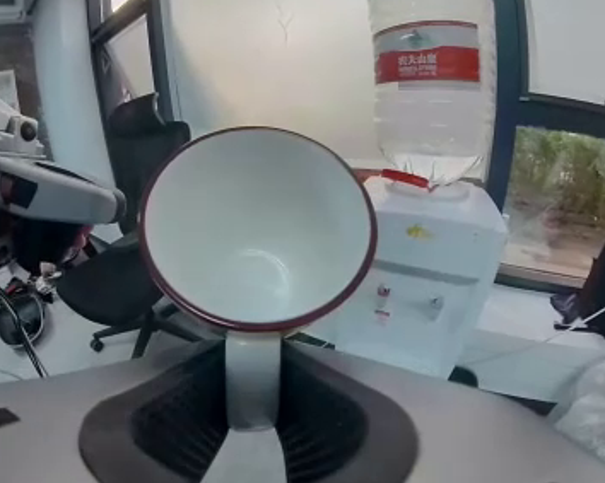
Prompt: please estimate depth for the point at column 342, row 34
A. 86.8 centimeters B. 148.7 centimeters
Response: A

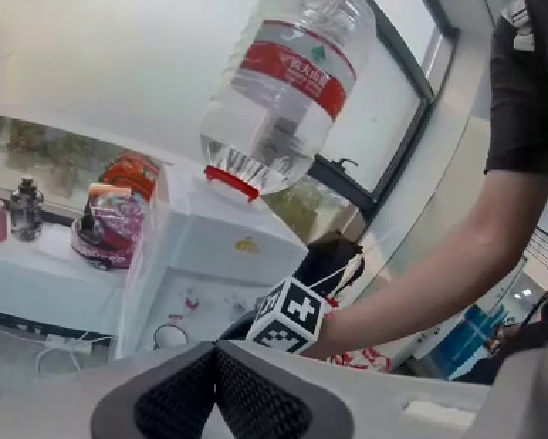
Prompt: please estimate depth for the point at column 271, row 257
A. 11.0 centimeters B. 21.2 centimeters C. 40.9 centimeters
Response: C

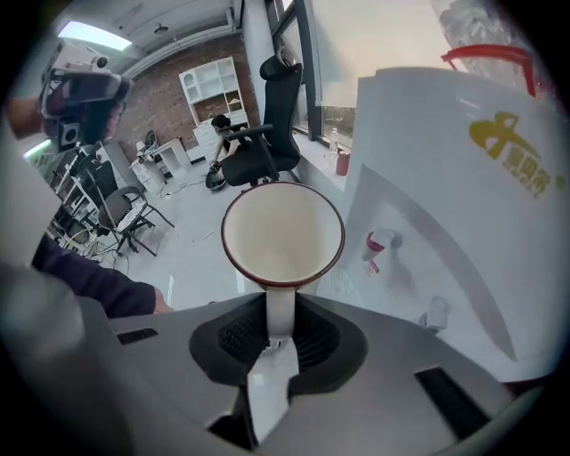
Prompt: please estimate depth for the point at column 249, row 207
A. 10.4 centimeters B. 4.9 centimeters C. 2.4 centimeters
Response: A

